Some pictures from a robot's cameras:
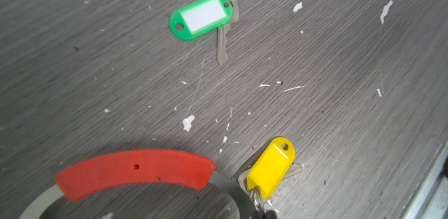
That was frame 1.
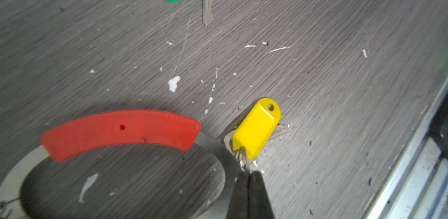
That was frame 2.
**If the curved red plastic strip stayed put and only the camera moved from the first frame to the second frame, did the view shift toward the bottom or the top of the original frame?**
the bottom

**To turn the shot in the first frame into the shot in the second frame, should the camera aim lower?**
yes

